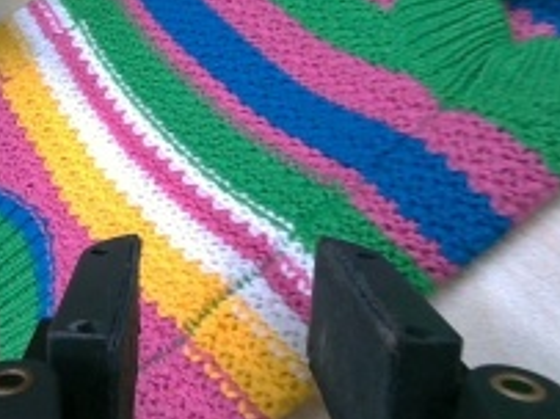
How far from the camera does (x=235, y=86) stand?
0.539 feet

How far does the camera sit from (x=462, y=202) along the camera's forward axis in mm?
136

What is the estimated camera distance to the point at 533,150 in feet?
0.456

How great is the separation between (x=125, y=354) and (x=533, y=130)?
0.340 feet

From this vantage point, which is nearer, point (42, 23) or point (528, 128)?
point (528, 128)

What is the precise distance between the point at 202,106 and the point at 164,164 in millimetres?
20

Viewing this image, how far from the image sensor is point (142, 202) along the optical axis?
152 millimetres

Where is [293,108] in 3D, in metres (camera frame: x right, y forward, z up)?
(0.003, 0.158, 0.026)

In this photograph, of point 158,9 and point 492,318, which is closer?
point 492,318

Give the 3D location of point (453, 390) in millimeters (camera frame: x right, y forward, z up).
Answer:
(20, 74, -21)

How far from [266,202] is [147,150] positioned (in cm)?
3.9

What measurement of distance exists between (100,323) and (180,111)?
101 millimetres

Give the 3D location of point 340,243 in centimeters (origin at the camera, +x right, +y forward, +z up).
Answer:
(0.9, 9.9, -0.6)

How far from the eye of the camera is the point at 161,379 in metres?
0.130

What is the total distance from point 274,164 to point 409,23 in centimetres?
5.0

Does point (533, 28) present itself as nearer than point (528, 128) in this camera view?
No

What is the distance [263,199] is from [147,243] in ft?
0.101

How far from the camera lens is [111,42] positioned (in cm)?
18.1

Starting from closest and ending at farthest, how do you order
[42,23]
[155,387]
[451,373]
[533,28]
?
[451,373]
[155,387]
[533,28]
[42,23]

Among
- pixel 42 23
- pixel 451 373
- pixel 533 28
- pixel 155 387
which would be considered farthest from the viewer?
pixel 42 23

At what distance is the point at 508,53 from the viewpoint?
154 millimetres

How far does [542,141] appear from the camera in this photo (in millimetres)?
140

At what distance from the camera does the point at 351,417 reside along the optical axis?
8.5cm
